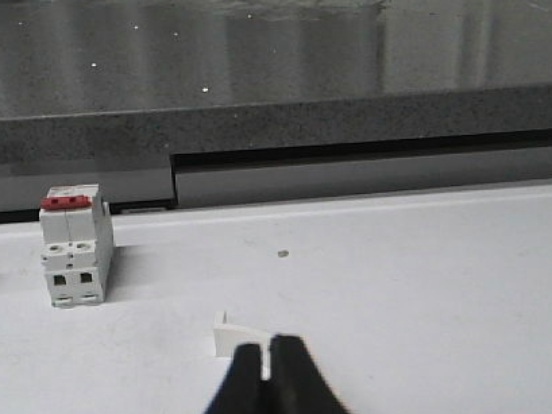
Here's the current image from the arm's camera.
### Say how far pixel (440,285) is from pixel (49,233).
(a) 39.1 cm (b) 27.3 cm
b

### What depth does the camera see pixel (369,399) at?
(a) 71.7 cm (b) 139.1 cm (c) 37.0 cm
c

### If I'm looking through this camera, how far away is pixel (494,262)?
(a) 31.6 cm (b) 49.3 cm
b

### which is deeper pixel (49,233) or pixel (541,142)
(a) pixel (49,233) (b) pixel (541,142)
b

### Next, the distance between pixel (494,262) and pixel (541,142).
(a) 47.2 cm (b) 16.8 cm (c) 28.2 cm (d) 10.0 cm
b

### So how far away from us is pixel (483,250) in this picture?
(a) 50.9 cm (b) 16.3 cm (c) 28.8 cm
a

